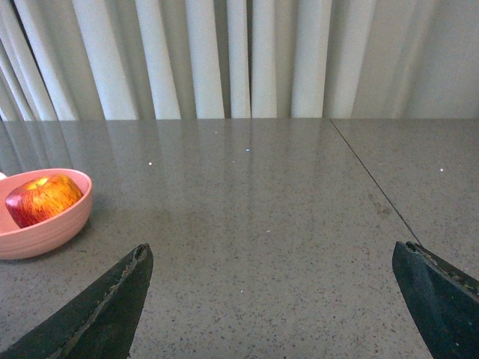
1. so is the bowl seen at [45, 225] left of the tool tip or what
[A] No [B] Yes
B
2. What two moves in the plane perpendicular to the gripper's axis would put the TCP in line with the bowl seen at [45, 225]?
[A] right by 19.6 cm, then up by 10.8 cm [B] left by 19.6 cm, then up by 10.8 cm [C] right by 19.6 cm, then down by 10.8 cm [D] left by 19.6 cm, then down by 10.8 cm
D
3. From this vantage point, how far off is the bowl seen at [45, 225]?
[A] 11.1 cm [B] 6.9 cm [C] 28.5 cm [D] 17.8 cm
C
